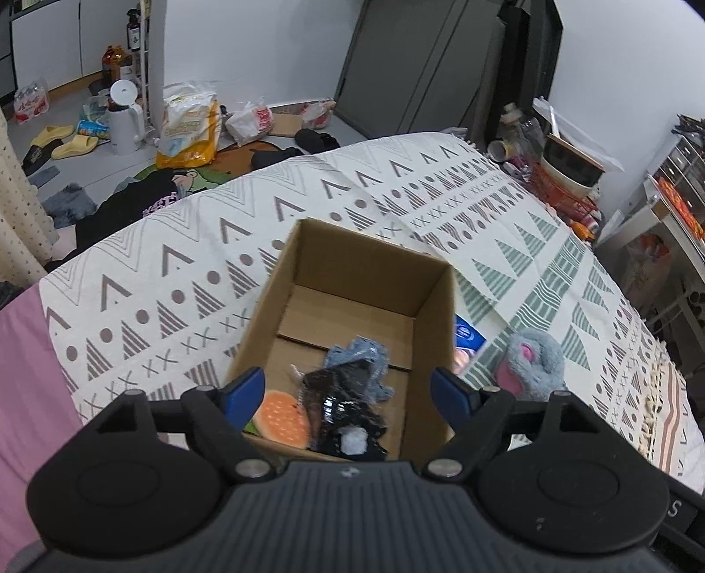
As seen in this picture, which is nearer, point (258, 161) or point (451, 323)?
point (451, 323)

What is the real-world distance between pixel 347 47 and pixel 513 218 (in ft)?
4.39

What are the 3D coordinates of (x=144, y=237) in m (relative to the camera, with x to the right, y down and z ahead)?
(-0.248, -0.069, 0.338)

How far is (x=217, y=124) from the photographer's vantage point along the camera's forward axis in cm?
102.2

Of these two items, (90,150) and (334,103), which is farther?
(334,103)

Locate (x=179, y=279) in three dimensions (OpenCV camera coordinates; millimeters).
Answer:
(-187, -16, 328)

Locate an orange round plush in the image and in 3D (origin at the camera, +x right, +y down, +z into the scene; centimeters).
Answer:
(282, 419), at (-5.3, 9.9, 24.4)

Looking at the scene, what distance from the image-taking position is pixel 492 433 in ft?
0.23

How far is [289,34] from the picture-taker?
1044 millimetres

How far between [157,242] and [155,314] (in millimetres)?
97

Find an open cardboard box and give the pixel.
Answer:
[304,265]

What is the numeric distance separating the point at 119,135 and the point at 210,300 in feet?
3.81

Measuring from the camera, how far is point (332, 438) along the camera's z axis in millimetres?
245

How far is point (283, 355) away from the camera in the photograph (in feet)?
1.01

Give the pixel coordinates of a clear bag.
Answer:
(348, 410)

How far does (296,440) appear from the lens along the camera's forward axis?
241 millimetres

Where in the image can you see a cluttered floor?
[132,132]

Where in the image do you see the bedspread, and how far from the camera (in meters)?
(176,273), 0.330 meters

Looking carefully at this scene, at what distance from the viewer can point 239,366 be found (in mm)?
205

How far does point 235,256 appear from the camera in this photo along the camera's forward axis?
0.36 m

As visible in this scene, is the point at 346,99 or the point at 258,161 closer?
the point at 258,161

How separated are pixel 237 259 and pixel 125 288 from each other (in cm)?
13.7
